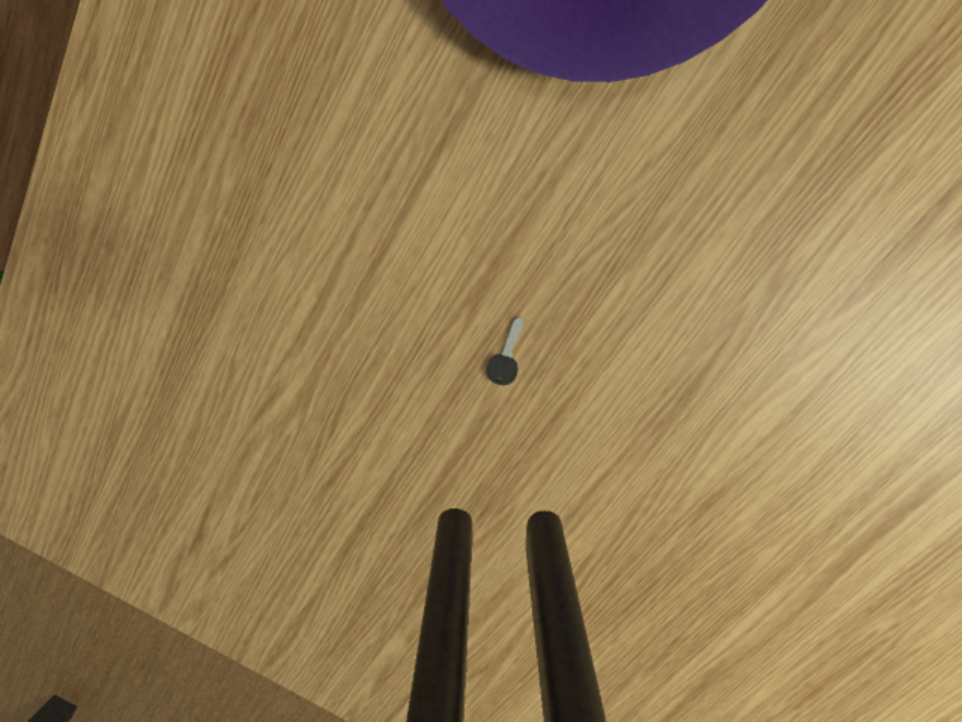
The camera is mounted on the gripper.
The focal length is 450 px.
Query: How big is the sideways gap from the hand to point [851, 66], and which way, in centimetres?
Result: 18.1 centimetres right
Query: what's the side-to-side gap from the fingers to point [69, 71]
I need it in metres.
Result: 0.245 metres left
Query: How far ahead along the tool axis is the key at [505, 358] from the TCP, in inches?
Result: 6.6 inches
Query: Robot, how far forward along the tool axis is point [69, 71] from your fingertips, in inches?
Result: 7.7 inches
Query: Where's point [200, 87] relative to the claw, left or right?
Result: left
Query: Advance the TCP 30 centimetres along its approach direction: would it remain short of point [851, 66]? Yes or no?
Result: no
